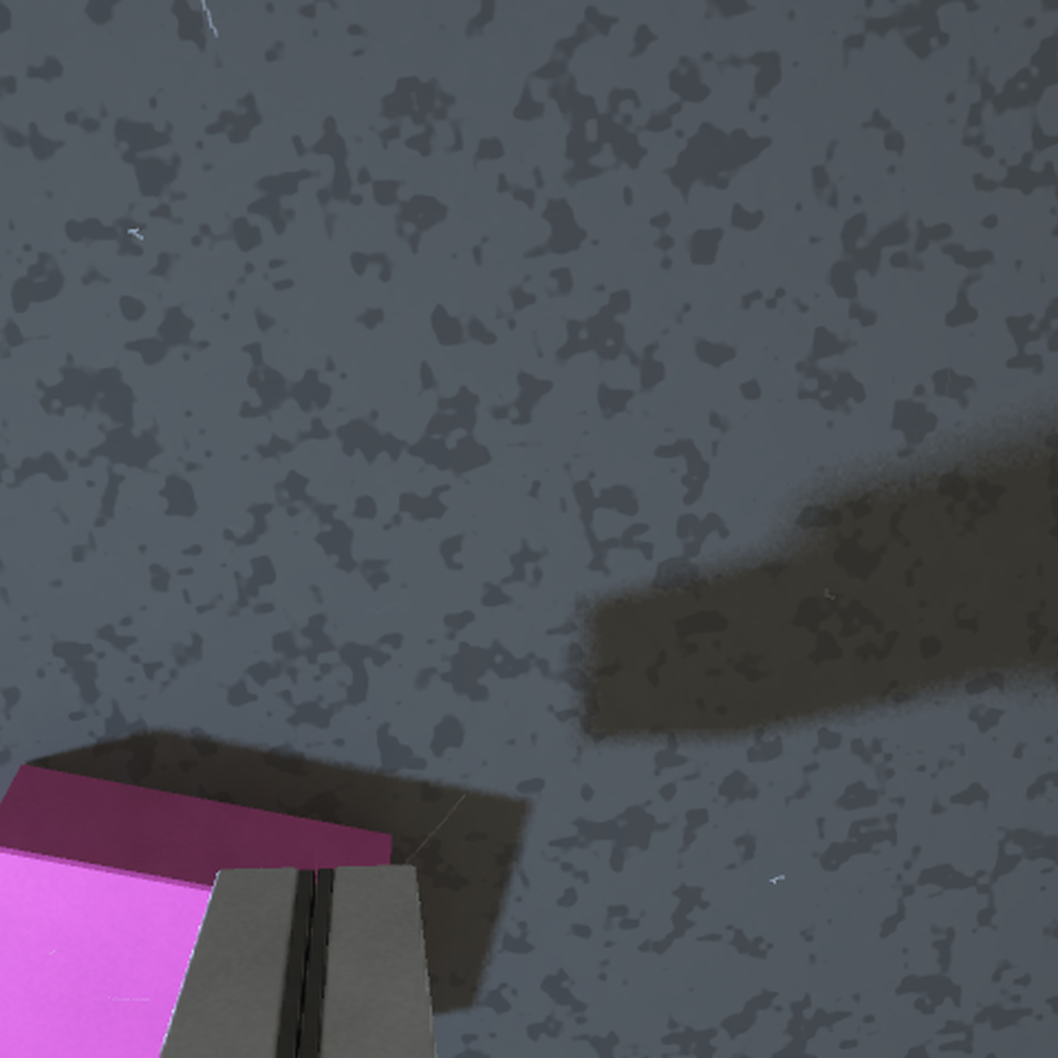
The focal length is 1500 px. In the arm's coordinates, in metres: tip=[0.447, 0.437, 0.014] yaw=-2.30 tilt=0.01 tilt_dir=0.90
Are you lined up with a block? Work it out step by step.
Block: at (109, 909)
Where the gripper would land: (342, 749)
Error right in the picture ≈ -0.028 m
Error up in the picture ≈ -0.010 m
Picture right, in the arm's axes = (cos(yaw), sin(yaw)) = (cos(-2.30), sin(-2.30)) = (-0.666, -0.746)
Picture up, in the arm's axes = (-sin(yaw), cos(yaw)) = (0.746, -0.666)
Move = error right × picture right + error up × picture up = -0.028 × (-0.666, -0.746) + (-0.010) × (0.746, -0.666) = (0.011, 0.028) m
Goal = tip + move = (0.447, 0.437) + (0.011, 0.028) = (0.458, 0.465) m
Length of the move = √(0.011² + 0.028²) = 0.030 m
Lined up (within 0.02 m)? 0.030 ≥ 0.02, so no
